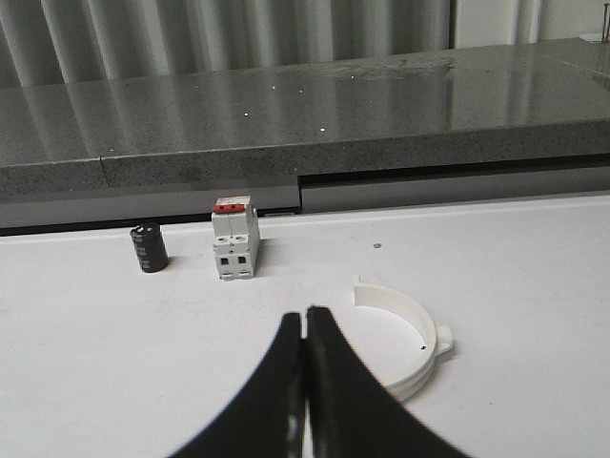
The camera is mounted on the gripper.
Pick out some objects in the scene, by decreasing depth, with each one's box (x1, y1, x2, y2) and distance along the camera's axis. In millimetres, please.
black cylinder: [130, 222, 169, 273]; 490 mm
white plastic ring: [354, 276, 453, 403]; 356 mm

